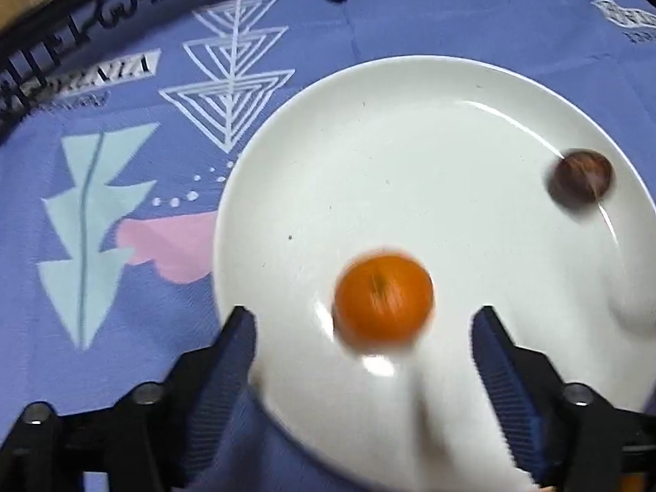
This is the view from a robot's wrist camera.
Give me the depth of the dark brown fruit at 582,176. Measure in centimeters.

About 21.8 cm.

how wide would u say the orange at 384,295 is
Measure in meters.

Looks like 0.043 m.

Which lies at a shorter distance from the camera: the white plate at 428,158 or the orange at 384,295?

Closer: the orange

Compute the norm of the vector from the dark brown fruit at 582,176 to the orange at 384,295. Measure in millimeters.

approx 145 mm

